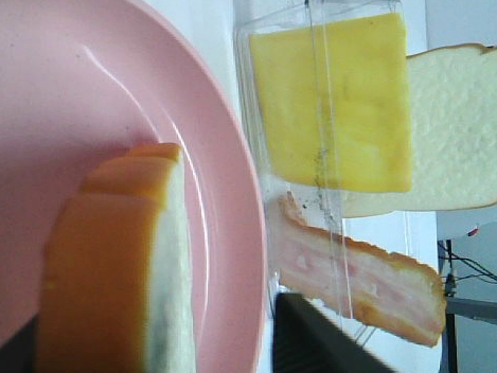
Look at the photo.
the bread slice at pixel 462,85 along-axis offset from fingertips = 21.5cm
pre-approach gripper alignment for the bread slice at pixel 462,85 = 17.6cm right and 2.1cm up
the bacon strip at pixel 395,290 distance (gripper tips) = 17.1cm
